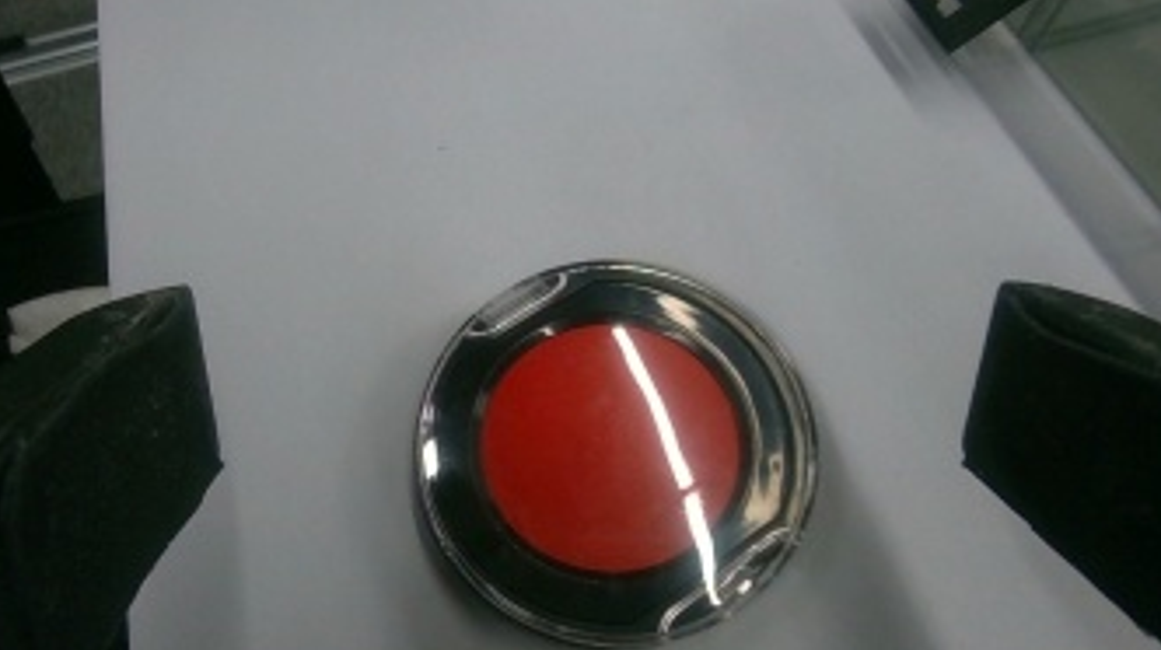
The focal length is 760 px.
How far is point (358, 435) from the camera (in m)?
0.127
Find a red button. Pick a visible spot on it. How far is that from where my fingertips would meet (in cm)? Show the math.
Where the fingertips would meet: at (594, 368), depth ≈ 11.2 cm
Red button: at (610, 445), depth ≈ 11.8 cm
Forward = object depth - fingertip depth = 11.8 - 11.2 = 0.6 cm
Right of the fingertips ≈ 0.3 cm
Down from the fingertips ≈ 1.2 cm
Total distance = sqrt(forward^2 + right^2 + down^2) = sqrt(0.6^2 + 0.3^2 + 1.2^2) = 1.4 cm
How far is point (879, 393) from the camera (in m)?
0.126
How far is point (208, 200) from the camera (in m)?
0.151
